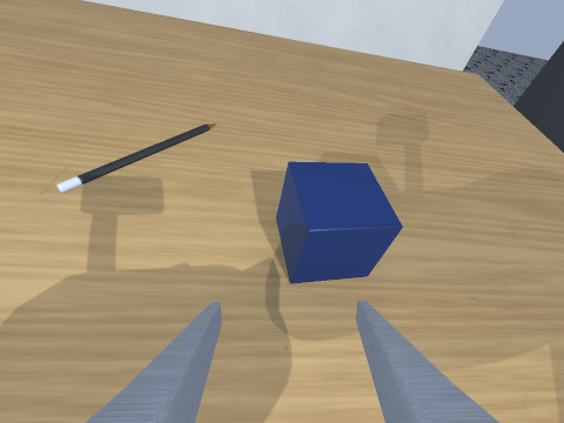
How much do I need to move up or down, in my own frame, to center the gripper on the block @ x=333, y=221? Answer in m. up: 0.021 m
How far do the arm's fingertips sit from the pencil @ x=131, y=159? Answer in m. about 0.197 m
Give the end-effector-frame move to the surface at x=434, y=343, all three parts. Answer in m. right: 0.093 m, down: 0.062 m, forward: 0.051 m
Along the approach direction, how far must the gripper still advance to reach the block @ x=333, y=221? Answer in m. about 0.052 m
